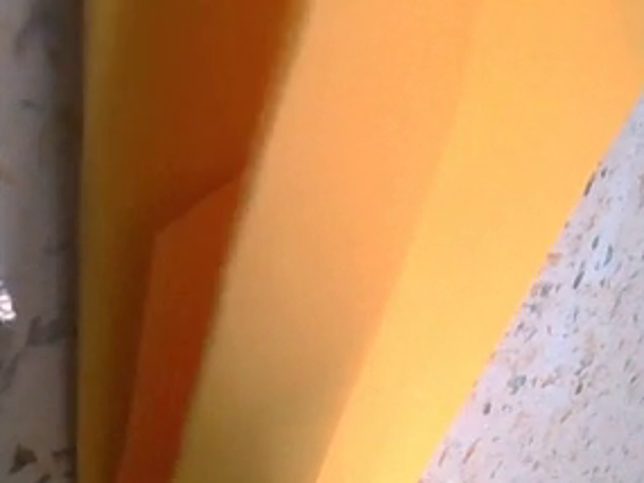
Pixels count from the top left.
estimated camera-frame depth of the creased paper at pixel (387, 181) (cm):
8.4
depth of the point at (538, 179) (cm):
11.1
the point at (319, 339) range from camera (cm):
8.4
